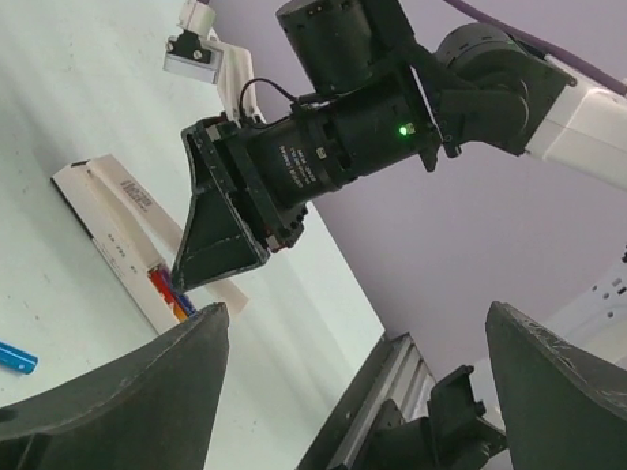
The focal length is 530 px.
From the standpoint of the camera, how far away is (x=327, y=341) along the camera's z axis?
2.062ft

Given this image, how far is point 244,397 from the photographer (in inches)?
17.90

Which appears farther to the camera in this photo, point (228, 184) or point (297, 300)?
point (297, 300)

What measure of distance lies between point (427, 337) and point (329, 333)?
278 millimetres

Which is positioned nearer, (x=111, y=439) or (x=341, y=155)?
(x=111, y=439)

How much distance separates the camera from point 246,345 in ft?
1.617

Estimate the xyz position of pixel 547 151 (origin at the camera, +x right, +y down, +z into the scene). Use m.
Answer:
(0.152, -0.054, 0.334)

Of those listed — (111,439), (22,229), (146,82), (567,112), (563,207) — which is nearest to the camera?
(111,439)

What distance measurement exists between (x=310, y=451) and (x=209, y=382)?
1.305ft

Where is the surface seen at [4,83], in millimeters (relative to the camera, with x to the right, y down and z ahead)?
(-221, -109, 403)

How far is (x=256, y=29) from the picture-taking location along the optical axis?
34.12 inches

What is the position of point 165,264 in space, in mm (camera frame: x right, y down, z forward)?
(-112, 23, 418)

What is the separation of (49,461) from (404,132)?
29.6 cm

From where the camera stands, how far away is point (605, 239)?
0.735m

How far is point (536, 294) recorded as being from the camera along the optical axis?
2.576ft

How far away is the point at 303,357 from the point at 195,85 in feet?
1.161

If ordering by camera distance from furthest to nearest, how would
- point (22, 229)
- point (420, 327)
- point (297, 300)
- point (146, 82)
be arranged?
point (420, 327), point (297, 300), point (146, 82), point (22, 229)

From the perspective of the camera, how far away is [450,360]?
2.790 feet

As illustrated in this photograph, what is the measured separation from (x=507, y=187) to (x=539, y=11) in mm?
249

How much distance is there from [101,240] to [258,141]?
0.458 feet

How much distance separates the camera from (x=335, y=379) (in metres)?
0.601

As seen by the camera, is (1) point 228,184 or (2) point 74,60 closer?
(1) point 228,184

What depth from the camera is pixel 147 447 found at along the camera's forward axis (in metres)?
0.096
